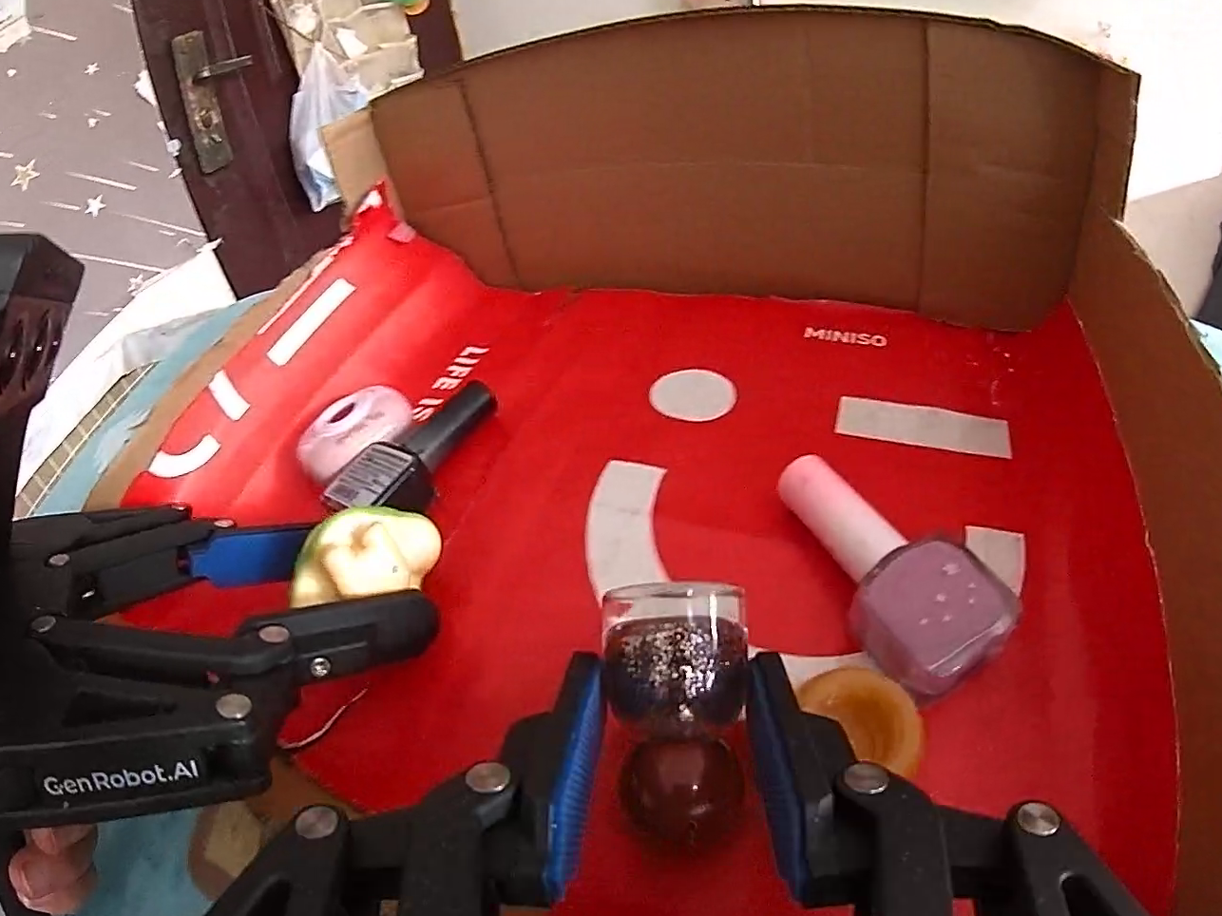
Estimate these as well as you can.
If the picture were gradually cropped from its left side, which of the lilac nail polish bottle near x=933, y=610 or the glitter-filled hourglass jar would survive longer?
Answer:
the lilac nail polish bottle
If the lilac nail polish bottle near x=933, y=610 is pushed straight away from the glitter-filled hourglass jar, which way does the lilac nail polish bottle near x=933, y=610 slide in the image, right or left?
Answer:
right
